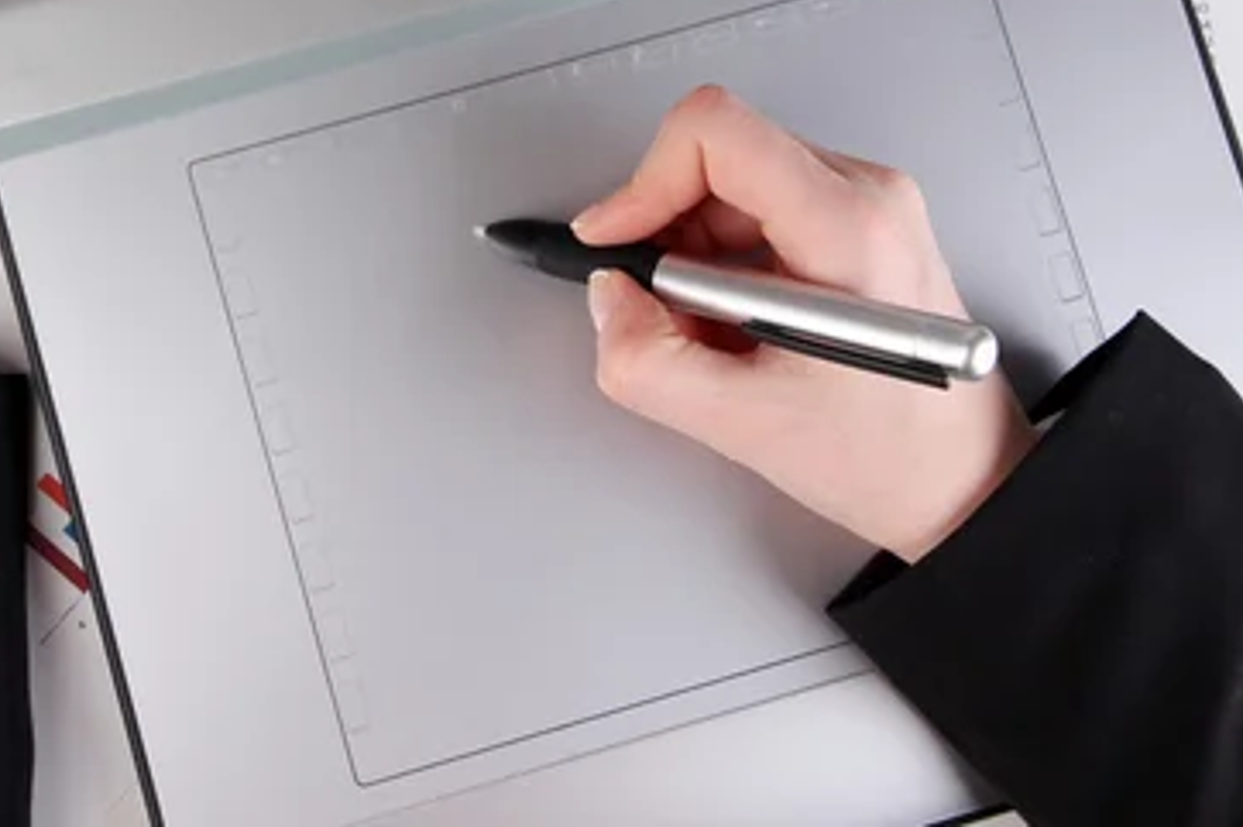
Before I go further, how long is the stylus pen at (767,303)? 12.3 cm
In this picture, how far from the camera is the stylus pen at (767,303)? 60.0 cm
